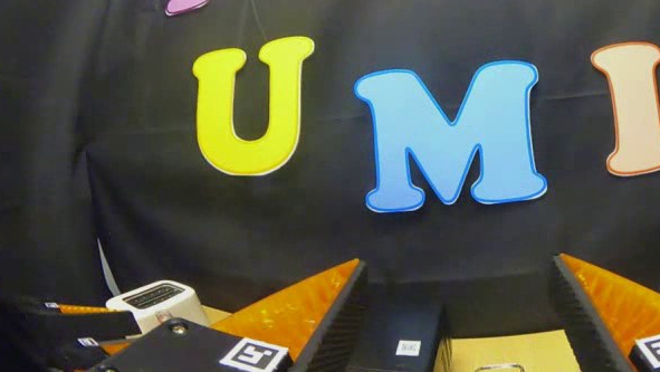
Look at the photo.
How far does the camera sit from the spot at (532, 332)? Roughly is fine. 62 cm from the camera.
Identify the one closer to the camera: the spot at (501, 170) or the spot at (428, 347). Closer: the spot at (428, 347)
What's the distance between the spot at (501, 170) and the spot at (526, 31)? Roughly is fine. Around 31 cm, point to point.
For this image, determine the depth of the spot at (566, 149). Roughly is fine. The depth is 55 cm.
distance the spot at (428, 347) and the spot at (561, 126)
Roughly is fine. They're about 50 cm apart.
